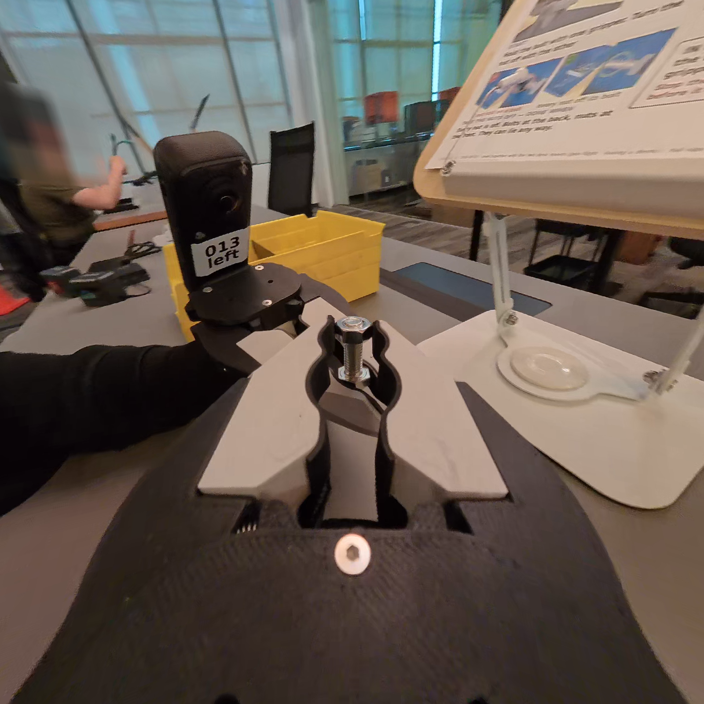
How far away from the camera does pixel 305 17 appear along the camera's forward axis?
12.052 feet

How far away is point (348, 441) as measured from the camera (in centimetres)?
24.8

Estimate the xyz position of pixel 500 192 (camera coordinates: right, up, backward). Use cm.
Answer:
(10.6, 11.3, -21.0)

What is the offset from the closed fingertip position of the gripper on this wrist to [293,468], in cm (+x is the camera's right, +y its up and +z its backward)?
(-1.4, -4.1, 8.5)

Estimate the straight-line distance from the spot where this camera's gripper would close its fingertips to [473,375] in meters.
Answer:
0.187

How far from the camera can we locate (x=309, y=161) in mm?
1420

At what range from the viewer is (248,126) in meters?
4.268

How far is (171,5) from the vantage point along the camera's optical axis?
3.416m

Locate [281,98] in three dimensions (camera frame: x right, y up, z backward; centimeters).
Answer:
(-102.5, 368.8, -429.0)

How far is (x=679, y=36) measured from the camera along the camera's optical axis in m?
0.164

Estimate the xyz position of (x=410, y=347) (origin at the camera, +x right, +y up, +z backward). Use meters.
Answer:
(0.022, 0.002, -0.112)

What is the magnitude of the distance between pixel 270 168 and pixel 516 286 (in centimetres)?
169.3

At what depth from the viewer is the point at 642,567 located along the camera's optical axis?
159 mm

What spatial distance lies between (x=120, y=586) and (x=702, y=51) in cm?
31.3

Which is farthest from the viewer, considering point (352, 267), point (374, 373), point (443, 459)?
point (352, 267)

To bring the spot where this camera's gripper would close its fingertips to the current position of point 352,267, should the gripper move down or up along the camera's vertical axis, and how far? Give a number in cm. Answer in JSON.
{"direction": "up", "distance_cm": 10.7}

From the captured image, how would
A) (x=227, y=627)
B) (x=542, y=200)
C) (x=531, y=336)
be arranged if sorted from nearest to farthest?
(x=227, y=627) → (x=542, y=200) → (x=531, y=336)

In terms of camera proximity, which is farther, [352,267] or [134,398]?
[352,267]

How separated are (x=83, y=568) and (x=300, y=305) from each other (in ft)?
0.719

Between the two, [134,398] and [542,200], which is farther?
[134,398]

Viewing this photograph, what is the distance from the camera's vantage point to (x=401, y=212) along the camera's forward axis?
4.050m

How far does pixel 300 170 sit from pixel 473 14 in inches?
215.61

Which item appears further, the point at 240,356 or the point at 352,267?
the point at 352,267

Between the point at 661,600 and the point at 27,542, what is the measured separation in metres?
0.387

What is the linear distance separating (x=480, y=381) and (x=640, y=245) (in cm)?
255.7

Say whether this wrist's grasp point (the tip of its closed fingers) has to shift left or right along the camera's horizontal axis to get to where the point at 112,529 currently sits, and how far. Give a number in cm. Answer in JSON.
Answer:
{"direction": "left", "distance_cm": 4.7}

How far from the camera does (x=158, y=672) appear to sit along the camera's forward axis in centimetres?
3.8
